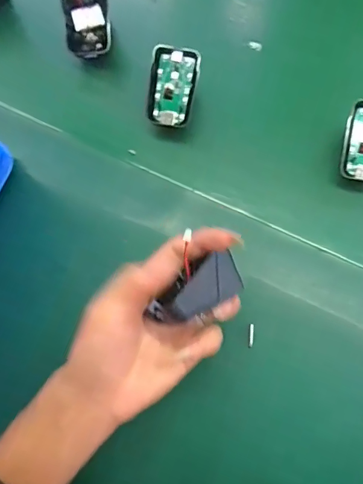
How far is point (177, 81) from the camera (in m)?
0.367
